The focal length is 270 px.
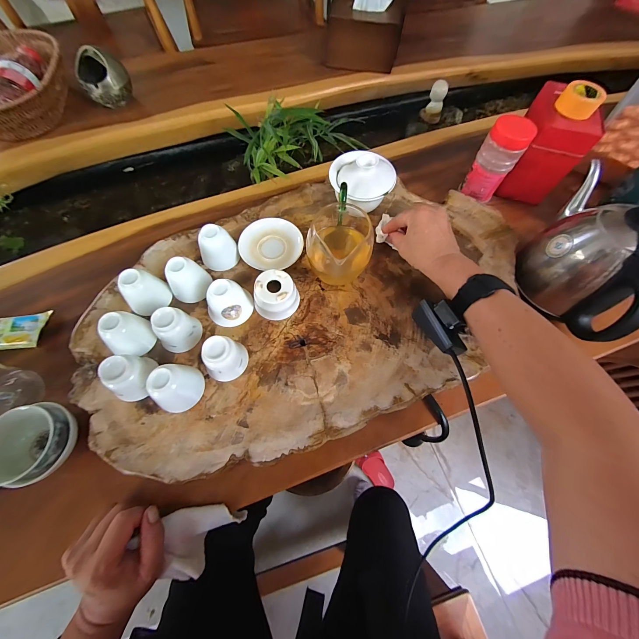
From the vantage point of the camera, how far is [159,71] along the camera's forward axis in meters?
0.589

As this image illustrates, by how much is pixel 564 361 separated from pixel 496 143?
36.1 cm

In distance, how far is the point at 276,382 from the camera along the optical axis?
0.329 metres

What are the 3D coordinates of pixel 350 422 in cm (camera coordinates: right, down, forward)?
(3.5, 11.6, 30.4)

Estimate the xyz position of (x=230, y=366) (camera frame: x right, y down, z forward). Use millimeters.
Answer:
(-103, 55, 310)

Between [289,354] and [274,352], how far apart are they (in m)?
0.020

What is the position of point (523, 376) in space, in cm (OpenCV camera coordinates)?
(17.5, 4.9, 23.0)

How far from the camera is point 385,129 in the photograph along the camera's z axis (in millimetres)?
770

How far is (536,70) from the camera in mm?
741

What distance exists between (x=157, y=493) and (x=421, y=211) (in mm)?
481

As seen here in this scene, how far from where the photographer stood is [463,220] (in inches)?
17.04

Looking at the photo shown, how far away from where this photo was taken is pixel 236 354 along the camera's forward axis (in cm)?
30.8

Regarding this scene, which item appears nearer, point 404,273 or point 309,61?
point 404,273

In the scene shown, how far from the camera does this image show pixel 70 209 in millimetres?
617

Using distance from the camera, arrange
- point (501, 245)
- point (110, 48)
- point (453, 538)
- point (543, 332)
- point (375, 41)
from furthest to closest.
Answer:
point (110, 48) → point (453, 538) → point (375, 41) → point (501, 245) → point (543, 332)

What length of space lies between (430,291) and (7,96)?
0.803 m

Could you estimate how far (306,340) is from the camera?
1.170ft

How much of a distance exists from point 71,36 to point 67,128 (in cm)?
106.2

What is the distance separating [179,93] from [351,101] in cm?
40.9

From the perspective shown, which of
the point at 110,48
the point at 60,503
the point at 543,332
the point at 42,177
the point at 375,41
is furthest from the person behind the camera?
the point at 110,48

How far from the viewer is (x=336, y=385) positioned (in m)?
0.327

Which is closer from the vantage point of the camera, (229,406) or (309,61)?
(229,406)

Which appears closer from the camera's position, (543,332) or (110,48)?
(543,332)
